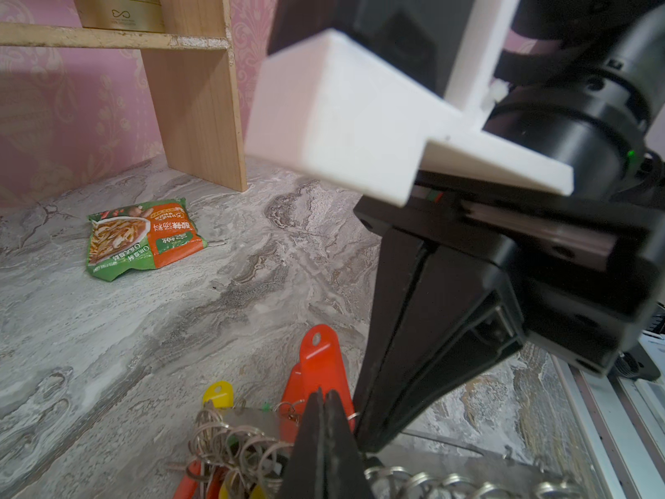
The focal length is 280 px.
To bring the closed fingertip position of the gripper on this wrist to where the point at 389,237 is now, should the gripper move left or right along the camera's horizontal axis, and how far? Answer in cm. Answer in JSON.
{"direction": "right", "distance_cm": 2.6}

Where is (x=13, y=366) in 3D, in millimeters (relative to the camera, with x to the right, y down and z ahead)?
(-257, 88, 219)

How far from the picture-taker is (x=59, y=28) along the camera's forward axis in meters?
0.233

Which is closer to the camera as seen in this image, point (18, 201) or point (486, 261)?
point (486, 261)

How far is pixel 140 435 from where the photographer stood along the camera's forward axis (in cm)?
19.1

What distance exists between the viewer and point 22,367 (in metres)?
0.220

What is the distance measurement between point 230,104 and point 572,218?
45.3cm

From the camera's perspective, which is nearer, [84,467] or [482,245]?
[482,245]

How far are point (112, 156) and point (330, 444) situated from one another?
2.268 feet

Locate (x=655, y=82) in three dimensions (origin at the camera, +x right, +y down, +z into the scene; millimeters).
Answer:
(110, -53, 97)

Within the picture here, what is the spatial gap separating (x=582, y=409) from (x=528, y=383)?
0.038 m

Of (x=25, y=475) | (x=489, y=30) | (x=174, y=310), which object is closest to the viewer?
(x=489, y=30)

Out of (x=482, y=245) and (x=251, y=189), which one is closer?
(x=482, y=245)

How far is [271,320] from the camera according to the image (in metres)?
0.277

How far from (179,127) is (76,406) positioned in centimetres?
44.3

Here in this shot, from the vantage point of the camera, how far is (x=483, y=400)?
9.14 inches

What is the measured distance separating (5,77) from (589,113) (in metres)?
0.652

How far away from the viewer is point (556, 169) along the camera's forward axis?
83 millimetres

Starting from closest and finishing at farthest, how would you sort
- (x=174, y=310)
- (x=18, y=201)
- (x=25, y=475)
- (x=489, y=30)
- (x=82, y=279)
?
(x=489, y=30) < (x=25, y=475) < (x=174, y=310) < (x=82, y=279) < (x=18, y=201)

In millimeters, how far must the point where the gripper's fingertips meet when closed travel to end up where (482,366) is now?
70

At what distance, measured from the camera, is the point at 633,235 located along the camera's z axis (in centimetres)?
7.2

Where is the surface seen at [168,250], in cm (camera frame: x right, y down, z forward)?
(-20.1, 0.0, 33.8)

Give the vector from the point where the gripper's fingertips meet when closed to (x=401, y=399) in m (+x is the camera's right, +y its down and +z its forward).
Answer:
(0.029, 0.003, 0.012)

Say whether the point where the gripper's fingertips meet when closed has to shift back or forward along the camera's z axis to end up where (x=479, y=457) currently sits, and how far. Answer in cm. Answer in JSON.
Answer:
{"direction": "forward", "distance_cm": 10.3}

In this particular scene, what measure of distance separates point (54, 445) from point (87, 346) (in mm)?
77

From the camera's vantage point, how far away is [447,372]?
11.9 cm

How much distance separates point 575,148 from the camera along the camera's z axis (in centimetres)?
9.4
